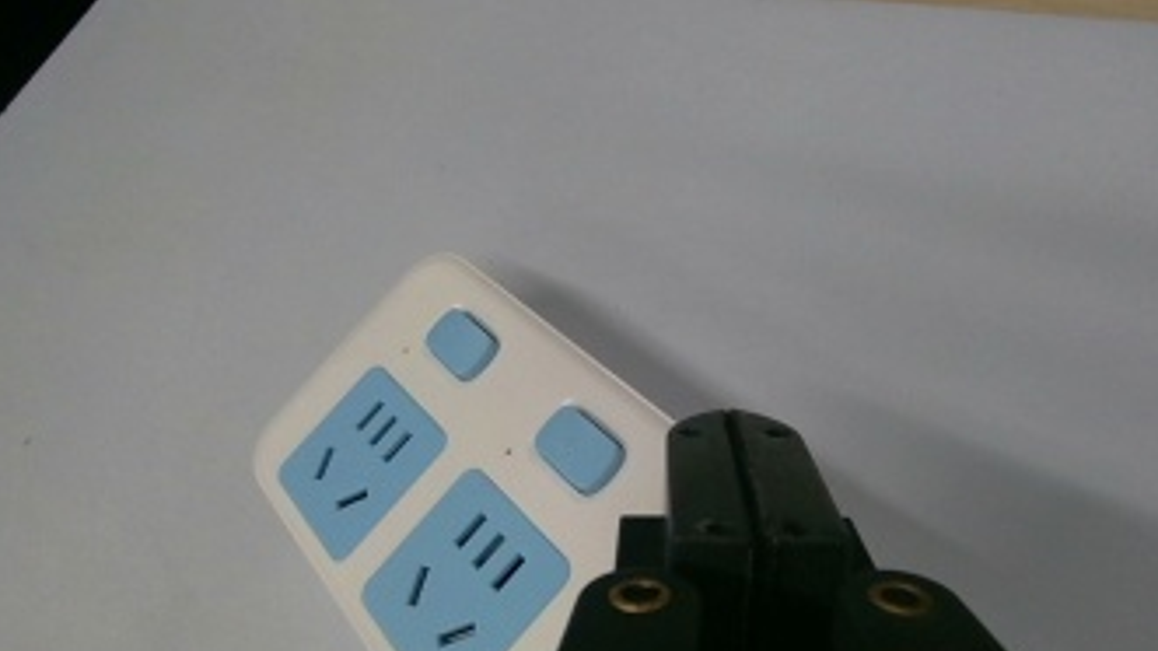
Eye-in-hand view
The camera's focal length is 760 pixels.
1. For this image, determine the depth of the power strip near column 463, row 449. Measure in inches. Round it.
6 in
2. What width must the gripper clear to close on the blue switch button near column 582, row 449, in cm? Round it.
1 cm
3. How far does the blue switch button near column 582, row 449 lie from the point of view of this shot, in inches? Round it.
6 in
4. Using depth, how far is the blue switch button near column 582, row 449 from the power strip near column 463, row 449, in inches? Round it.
1 in
